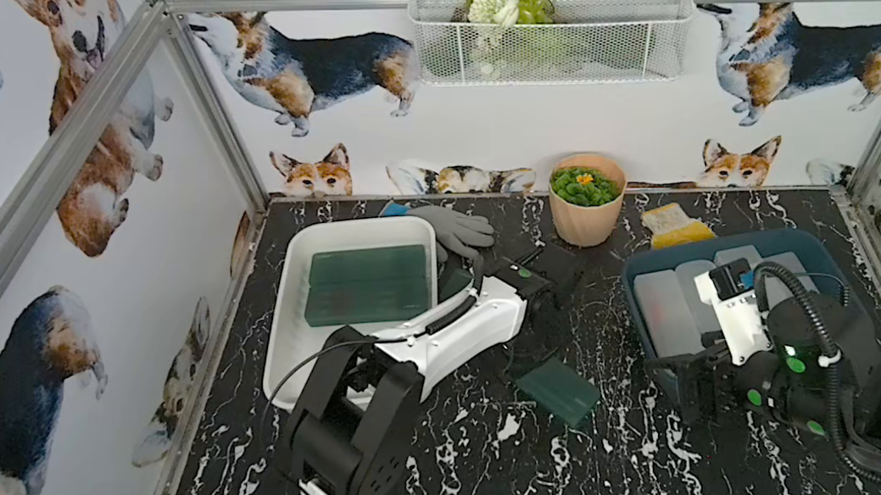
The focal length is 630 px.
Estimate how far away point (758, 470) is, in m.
0.892
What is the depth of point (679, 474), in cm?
89.0
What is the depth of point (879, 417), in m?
0.495
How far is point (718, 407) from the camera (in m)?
0.591
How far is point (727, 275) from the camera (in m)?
0.579
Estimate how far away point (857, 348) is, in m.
0.462
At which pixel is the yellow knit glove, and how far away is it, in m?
(668, 225), 1.177 m
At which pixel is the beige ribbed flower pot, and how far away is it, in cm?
(587, 189), 108.0 cm
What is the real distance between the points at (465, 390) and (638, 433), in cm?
26.9
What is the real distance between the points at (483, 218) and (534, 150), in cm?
17.1
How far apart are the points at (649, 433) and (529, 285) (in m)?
0.377
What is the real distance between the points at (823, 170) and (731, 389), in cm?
82.9
